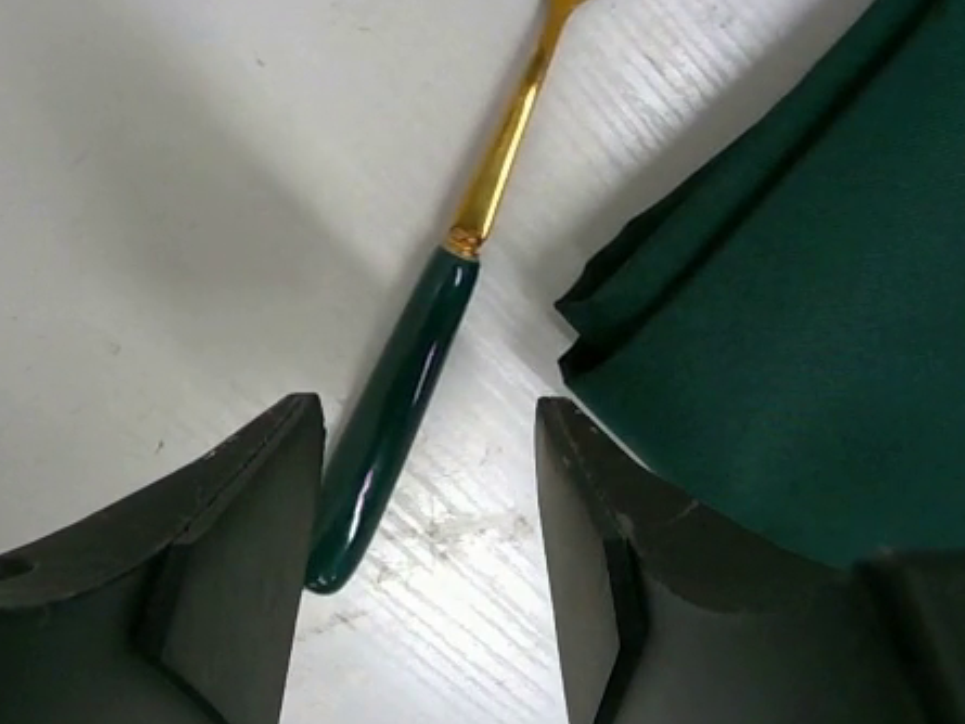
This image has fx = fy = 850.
find the forward offset of the green cloth at [903, 217] from the fingertips along the tool axis
3.8 cm.

Which way must you shift to be aligned with the gold fork at [502, 174]: left or right?
Right.

Which direction and how far sideways to align the fingertips with the green cloth at [903, 217]?
Right: 9.1 cm.

How far forward, along the gripper's axis, is the gold fork at [502, 174] from the tips of the jaws?
4.2 cm.

